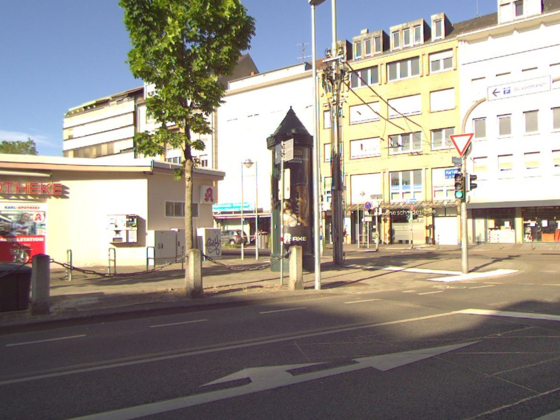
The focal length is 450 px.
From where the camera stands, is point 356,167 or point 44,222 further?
point 356,167

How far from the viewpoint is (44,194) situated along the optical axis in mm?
16994

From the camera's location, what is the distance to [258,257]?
839 inches

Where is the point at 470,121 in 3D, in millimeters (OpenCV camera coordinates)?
(15425, -6886, 36954)

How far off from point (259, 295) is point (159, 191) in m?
10.0

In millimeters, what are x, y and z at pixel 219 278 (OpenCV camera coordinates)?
(-1714, 1844, 12787)

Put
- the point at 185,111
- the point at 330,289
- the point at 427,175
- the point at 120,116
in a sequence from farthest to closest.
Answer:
the point at 120,116
the point at 427,175
the point at 330,289
the point at 185,111

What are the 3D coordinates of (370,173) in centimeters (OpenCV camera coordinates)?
(825, -316, 4172)

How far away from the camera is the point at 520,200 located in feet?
109

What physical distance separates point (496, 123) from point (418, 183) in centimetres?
864

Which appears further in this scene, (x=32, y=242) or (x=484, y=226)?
(x=484, y=226)

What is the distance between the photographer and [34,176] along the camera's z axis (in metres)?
16.9

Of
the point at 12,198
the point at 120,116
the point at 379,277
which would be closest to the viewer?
the point at 379,277

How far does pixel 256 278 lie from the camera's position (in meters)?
12.6

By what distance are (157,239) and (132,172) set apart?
2.76 m

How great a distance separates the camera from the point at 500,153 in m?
35.7

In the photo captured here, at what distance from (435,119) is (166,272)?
30.7 meters

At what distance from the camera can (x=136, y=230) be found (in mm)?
17971

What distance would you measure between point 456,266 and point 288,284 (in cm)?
776

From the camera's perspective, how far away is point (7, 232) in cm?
1647

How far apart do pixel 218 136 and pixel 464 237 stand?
29860 mm

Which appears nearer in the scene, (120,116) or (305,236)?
(305,236)

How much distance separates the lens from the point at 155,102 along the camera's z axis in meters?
9.82
